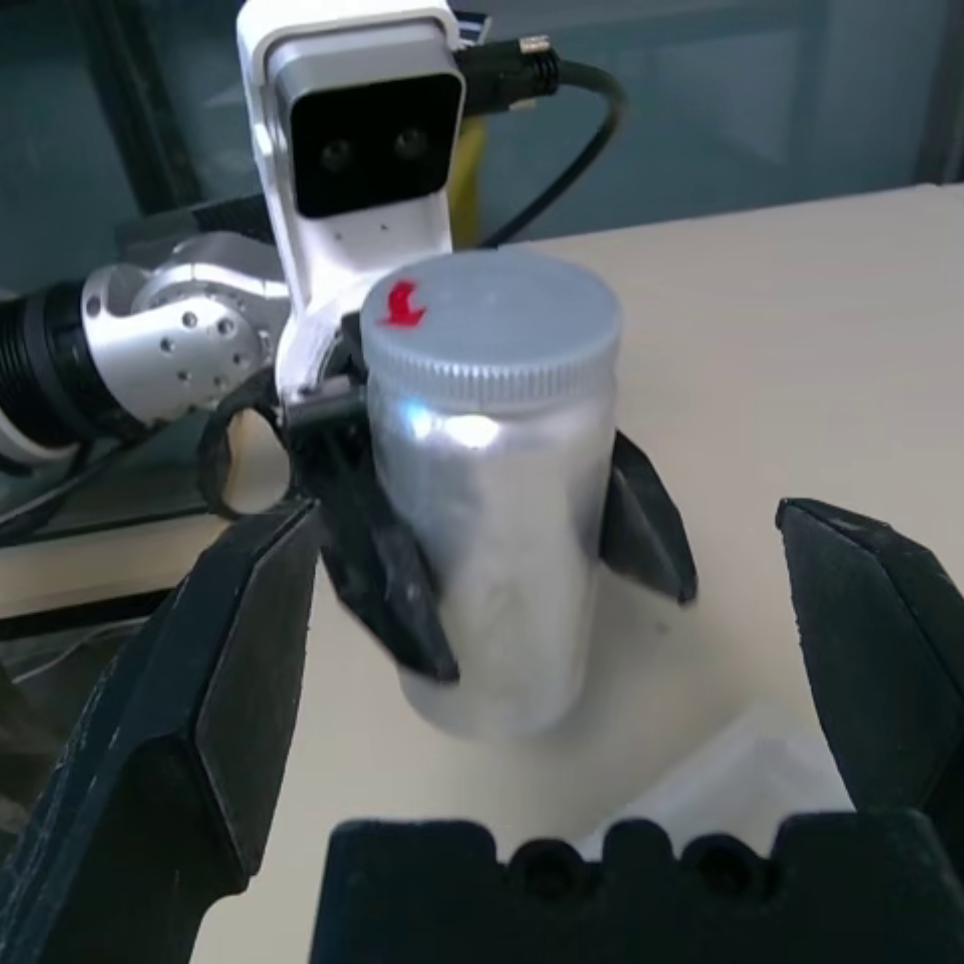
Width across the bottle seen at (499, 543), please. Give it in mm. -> 49 millimeters
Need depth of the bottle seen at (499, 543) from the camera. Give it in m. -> 0.168 meters
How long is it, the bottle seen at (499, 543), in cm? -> 11.8 centimeters
